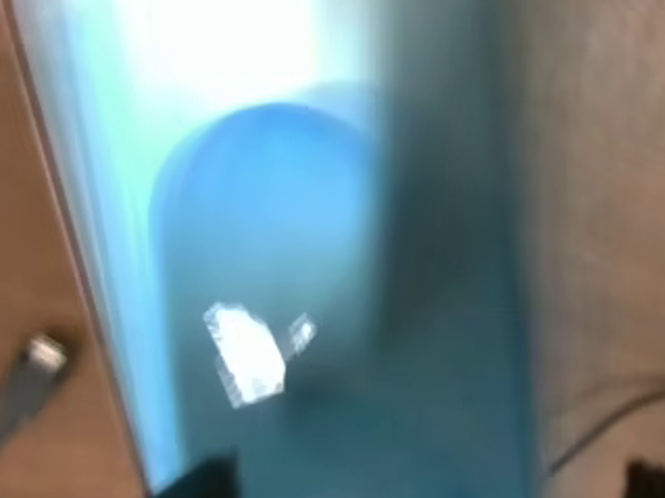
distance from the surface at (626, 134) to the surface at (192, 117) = 10.1 centimeters
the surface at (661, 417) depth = 28.0 centimeters
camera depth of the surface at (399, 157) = 14.6 centimeters
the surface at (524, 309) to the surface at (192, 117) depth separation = 7.1 centimeters
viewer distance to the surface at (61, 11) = 12.0 centimeters
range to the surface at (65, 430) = 21.2 centimeters
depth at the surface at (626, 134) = 15.8 centimeters
